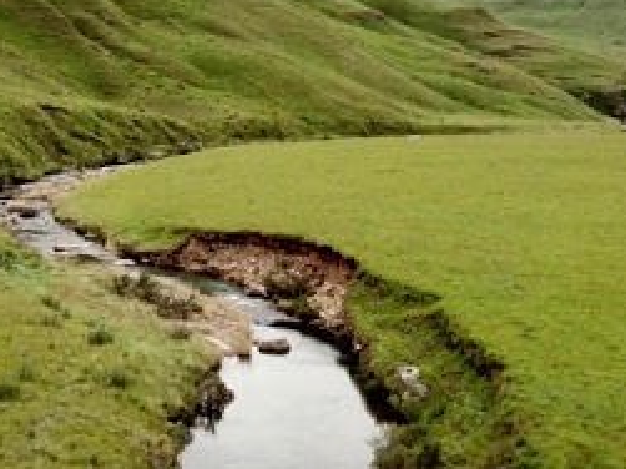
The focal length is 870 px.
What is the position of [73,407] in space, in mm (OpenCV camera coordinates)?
(-6862, 4970, 24422)

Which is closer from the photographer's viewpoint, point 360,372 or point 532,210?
point 360,372

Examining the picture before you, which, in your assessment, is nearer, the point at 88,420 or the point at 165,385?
the point at 88,420

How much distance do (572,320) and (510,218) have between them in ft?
59.5

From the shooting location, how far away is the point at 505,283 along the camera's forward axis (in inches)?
1435

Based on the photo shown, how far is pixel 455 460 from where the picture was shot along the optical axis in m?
24.2

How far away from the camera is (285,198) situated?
180ft

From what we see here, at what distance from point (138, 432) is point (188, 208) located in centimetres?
2941

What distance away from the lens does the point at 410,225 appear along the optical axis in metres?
47.2

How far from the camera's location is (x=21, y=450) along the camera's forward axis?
2141cm

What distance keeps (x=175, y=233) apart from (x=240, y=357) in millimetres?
16051

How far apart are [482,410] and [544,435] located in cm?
334

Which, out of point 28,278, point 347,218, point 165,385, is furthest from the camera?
point 347,218

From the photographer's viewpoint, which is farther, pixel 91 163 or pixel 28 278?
pixel 91 163

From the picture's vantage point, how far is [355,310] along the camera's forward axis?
37.5 m

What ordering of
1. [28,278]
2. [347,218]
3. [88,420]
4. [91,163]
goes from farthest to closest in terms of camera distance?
[91,163]
[347,218]
[28,278]
[88,420]

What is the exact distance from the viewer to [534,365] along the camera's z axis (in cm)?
2754

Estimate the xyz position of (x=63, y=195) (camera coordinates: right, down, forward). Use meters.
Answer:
(-17.81, -2.74, 60.38)

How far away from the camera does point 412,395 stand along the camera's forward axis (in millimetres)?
29342

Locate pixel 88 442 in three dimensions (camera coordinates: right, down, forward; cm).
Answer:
(-597, 553, 2271)

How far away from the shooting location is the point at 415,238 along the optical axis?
44339 mm

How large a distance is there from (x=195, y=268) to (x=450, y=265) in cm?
1351

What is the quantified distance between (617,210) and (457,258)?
1460 centimetres
